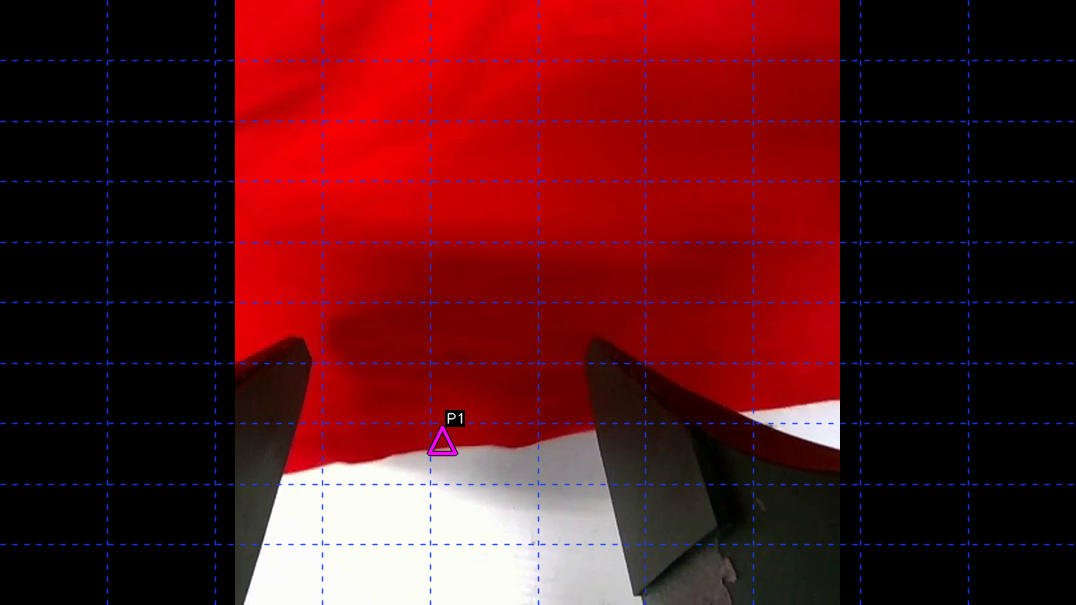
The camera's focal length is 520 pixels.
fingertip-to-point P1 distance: 43 millimeters
